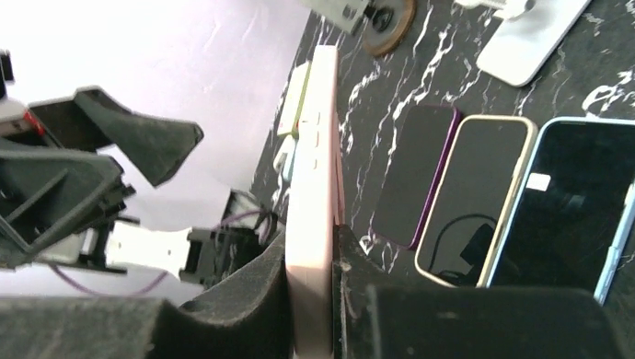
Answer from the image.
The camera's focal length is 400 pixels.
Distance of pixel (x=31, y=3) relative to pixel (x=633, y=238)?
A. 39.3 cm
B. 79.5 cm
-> B
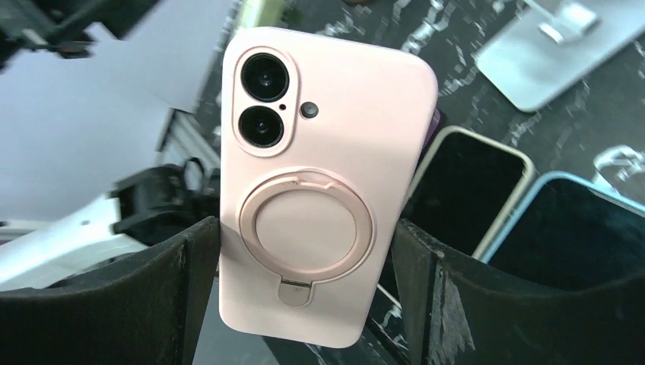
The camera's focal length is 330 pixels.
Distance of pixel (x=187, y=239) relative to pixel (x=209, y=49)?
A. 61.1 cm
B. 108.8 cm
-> A
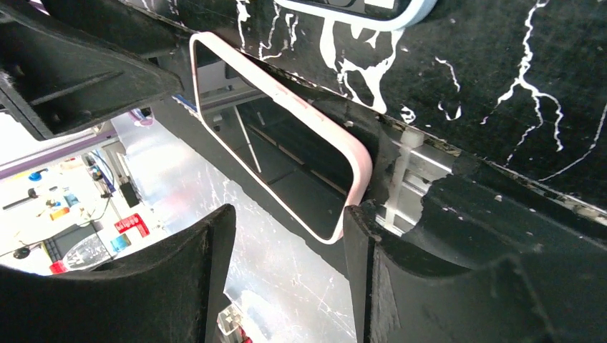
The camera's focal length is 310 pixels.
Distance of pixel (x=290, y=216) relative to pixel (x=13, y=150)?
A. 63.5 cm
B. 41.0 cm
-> A
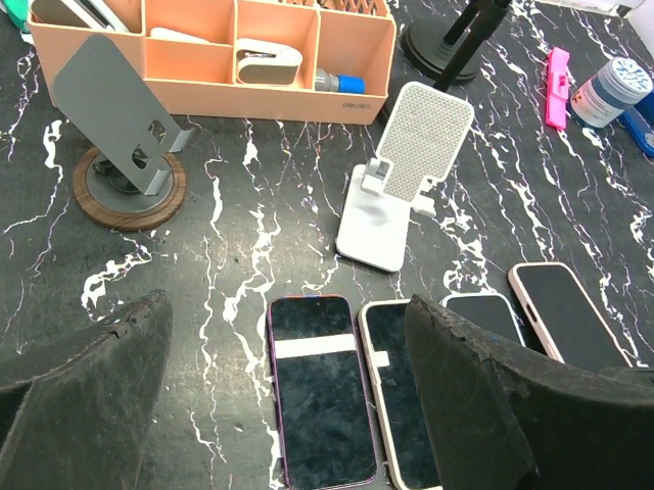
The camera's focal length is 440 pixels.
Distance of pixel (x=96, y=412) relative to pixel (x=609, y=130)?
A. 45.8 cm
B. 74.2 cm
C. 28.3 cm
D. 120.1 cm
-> B
